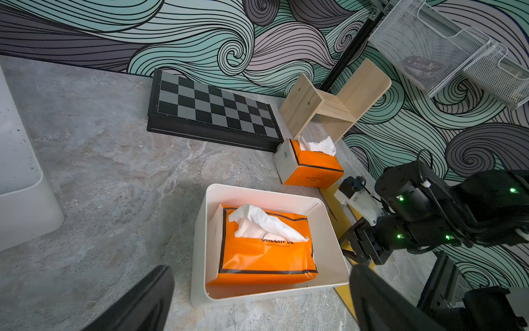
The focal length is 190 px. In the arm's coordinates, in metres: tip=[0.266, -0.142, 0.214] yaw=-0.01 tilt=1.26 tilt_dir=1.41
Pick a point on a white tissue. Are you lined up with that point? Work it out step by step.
White tissue: at (326, 146)
Where the gripper would land if lowered vertically: (192, 322)
Offset right in the image: about 0.234 m
Offset up in the image: about 0.327 m
Image right, in the arm's axes = (cos(yaw), sin(yaw)) = (cos(-0.01), sin(-0.01)) = (1.000, -0.010)
Image up, in the arm's axes = (-sin(yaw), cos(yaw)) = (0.010, 1.000)
Move = offset right * image right + offset up * image up = 0.234 * (1.000, -0.010) + 0.327 * (0.010, 1.000) = (0.237, 0.325) m
New position = tip + move = (0.266, -0.142) + (0.237, 0.325) = (0.503, 0.183) m
Length of the move = sqrt(0.237^2 + 0.325^2) = 0.402 m
Lined up (within 0.02 m)? 0.402 >= 0.02, so no
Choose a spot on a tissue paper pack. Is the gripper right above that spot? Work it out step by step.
Tissue paper pack: at (305, 168)
Where the gripper would land if lowered vertically: (192, 322)
Offset right in the image: about 0.178 m
Offset up in the image: about 0.261 m
Image right, in the arm's axes = (cos(yaw), sin(yaw)) = (cos(-0.01), sin(-0.01)) = (1.000, -0.010)
Image up, in the arm's axes = (-sin(yaw), cos(yaw)) = (0.010, 1.000)
Move = offset right * image right + offset up * image up = 0.178 * (1.000, -0.010) + 0.261 * (0.010, 1.000) = (0.181, 0.259) m
New position = tip + move = (0.266, -0.142) + (0.181, 0.259) = (0.447, 0.117) m
Length of the move = sqrt(0.181^2 + 0.259^2) = 0.316 m
Lined up (within 0.02 m)? 0.316 >= 0.02, so no
